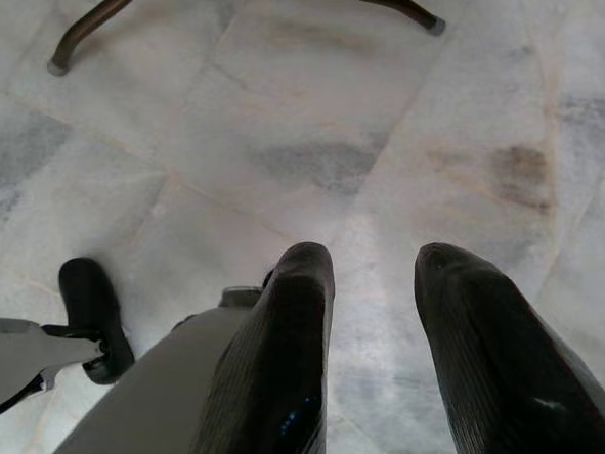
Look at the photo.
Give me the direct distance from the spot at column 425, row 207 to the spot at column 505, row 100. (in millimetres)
224 mm

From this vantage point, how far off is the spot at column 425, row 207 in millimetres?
653 mm

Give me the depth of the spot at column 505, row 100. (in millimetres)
667 mm

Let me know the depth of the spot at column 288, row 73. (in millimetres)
677 mm

